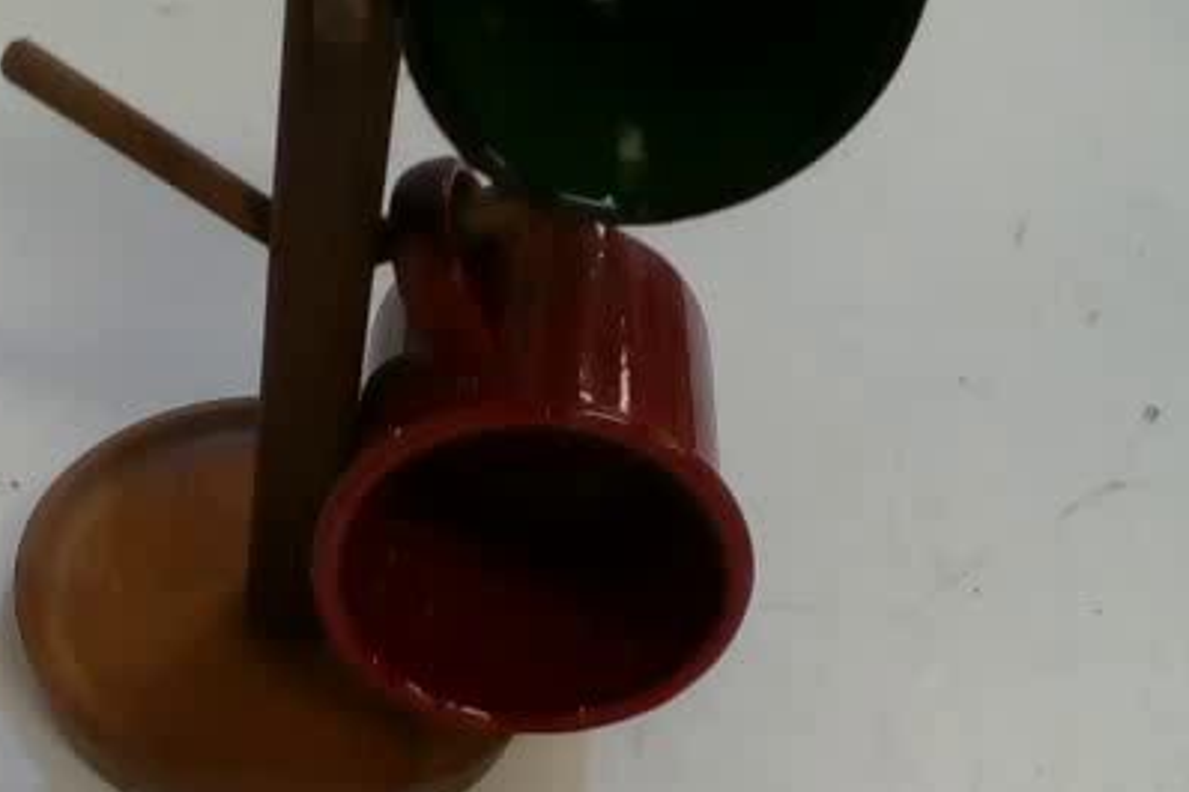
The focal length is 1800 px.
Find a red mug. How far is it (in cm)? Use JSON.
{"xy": [536, 542], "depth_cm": 48.2}
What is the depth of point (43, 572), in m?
0.480
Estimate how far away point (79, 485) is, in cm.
49.8
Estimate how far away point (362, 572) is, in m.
0.439
